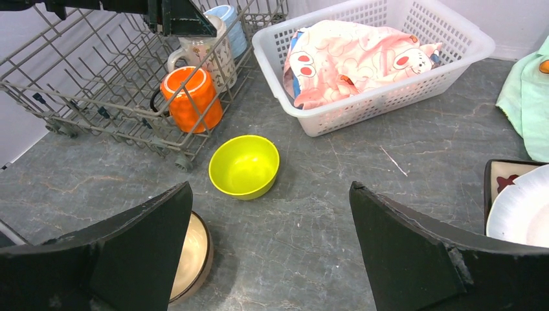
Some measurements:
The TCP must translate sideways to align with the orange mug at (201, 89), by 113 millimetres to the left.
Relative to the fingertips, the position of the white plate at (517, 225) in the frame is lower.
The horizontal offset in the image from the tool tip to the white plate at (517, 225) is 235 millimetres to the right.
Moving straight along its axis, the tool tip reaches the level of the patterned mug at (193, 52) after 368 millimetres.
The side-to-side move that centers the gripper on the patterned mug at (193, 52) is 138 millimetres to the left.
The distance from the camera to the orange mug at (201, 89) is 445 millimetres.
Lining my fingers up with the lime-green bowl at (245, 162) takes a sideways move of 47 millimetres to the left.
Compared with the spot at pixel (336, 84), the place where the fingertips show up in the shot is lower.
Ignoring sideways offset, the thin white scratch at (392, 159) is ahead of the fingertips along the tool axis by 205 millimetres.
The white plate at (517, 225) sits 265 millimetres from the camera.
